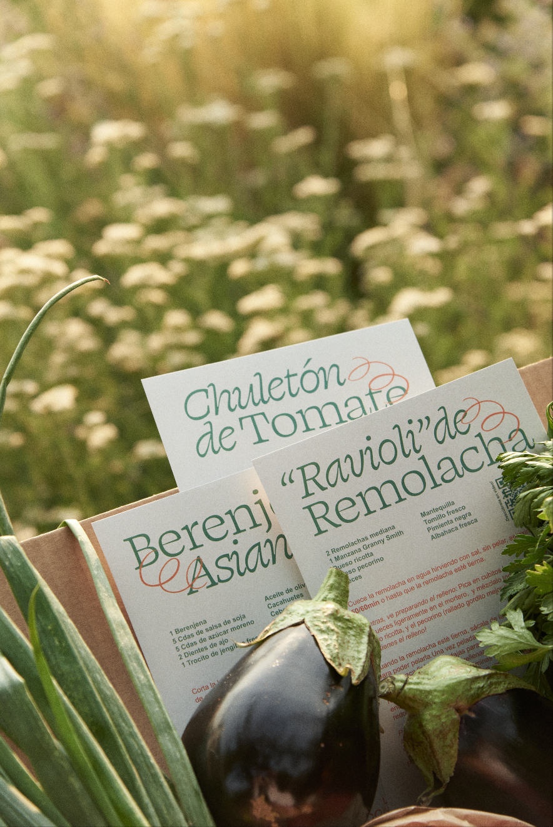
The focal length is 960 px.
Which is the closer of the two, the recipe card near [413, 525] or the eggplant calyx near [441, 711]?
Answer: Looks like the eggplant calyx.
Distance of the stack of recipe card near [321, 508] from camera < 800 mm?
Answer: yes
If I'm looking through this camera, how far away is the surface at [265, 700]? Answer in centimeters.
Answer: Approximately 38.3 cm.
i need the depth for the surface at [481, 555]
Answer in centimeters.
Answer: It's roughly 47.7 cm from the lens.
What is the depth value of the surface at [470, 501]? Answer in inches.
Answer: About 19.0 in.
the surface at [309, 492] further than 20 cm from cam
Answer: yes
